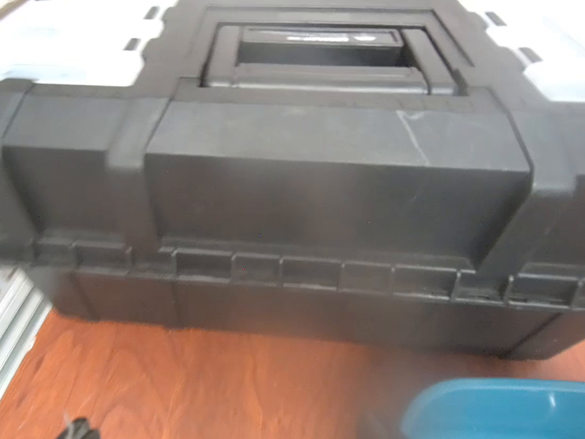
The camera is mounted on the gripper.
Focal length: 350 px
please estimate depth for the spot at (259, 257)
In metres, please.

0.188 m

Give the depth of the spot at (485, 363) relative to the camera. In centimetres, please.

29.1 cm

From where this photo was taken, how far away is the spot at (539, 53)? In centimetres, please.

21.1 cm

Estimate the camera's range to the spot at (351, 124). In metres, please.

0.161 m

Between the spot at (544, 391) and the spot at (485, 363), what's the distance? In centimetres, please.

7.7 cm

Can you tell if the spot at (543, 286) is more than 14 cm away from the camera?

yes

